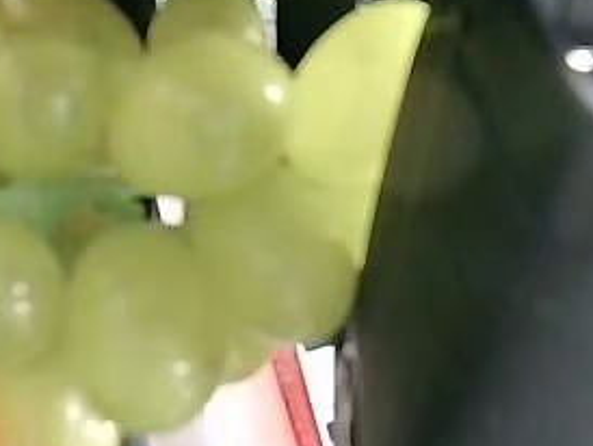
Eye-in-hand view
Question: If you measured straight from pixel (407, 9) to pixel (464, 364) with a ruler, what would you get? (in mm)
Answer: 51 mm

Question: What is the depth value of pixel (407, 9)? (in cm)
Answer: 9.4 cm

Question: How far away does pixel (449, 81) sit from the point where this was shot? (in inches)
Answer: 2.5 in

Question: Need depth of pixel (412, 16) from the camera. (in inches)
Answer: 3.6 in

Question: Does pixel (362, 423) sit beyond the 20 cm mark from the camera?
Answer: No

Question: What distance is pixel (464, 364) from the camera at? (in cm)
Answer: 7.2 cm

